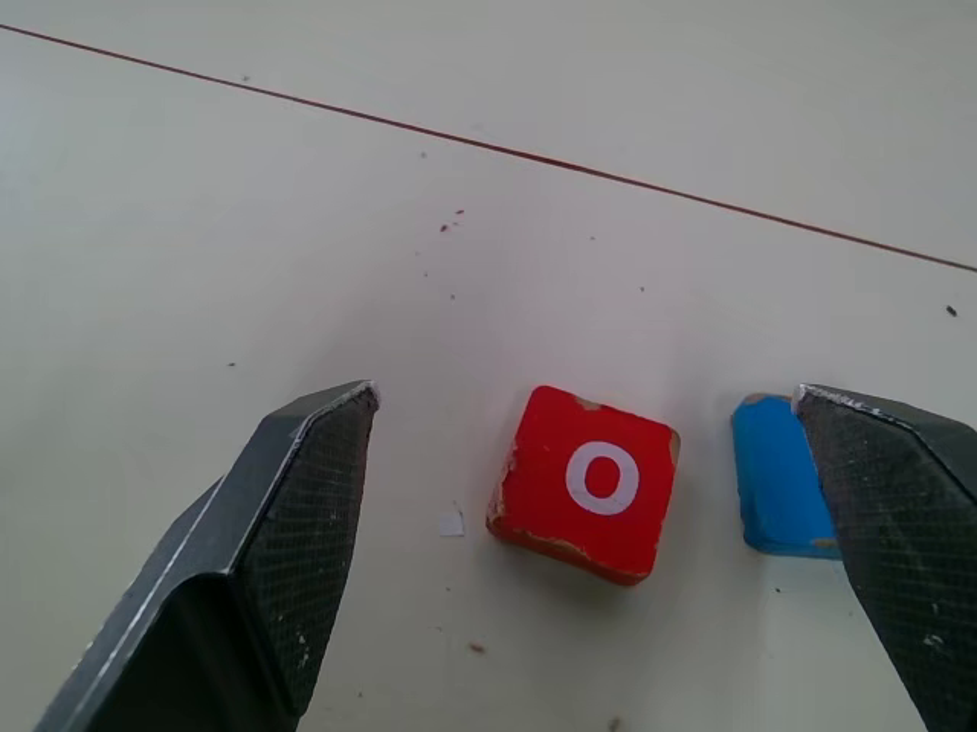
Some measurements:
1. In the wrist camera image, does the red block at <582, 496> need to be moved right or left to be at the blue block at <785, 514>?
right
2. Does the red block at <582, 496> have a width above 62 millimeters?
no
